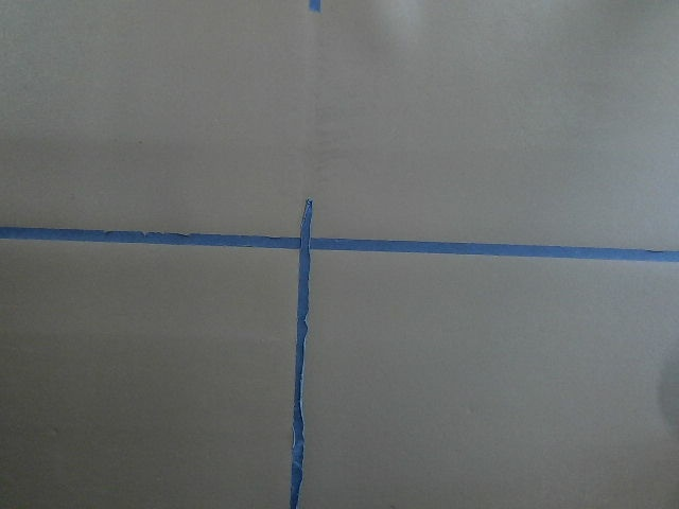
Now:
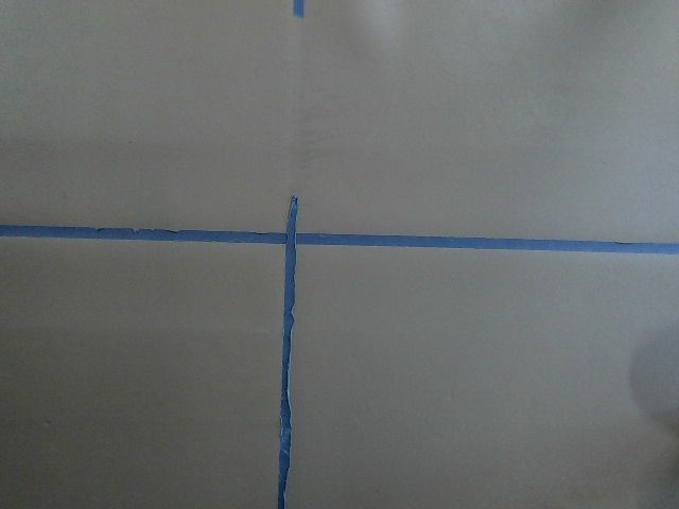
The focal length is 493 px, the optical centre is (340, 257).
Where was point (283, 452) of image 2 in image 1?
[295, 464]
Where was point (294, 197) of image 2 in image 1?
[309, 200]
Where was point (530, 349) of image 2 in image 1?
[554, 361]
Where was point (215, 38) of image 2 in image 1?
[228, 34]
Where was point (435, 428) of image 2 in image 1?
[453, 443]
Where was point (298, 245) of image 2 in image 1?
[313, 250]
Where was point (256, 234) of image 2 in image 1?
[269, 239]
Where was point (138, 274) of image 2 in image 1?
[147, 279]
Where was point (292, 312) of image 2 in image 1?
[306, 320]
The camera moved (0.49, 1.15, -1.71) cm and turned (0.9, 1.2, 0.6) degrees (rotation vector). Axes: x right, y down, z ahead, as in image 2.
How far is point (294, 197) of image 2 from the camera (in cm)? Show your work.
In image 1: (309, 200)
Lens distortion: small
With the camera's turn undone = (309, 200) rotated by (-0.9, -1.2, -0.6) degrees = (298, 208)
Shift in y = 208 - 197 = 11 px
Pixels from centre = 208 - 257 = -49 px
Depth = (focal length * move down - pixels from centre * move ahead) / shift = (493 * 1.15 - (-49) * (-1.71)) / 11 = (566.95 - 83.79) / 11 = 483.16 / 11 = 43.9 cm
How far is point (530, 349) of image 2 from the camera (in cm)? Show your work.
In image 1: (554, 361)
Lens distortion: small
With the camera's turn undone = (554, 361) rotated by (-0.9, -1.2, -0.6) degrees = (544, 366)
Shift in y = 366 - 349 = 17 px
Pixels from centre = 366 - 257 = 109 px
Depth = (focal length * move down - pixels from centre * move ahead) / shift = (493 * 1.15 - 109 * (-1.71)) / 17 = (566.95 - (-186.39)) / 17 = 753.34 / 17 = 44.3 cm
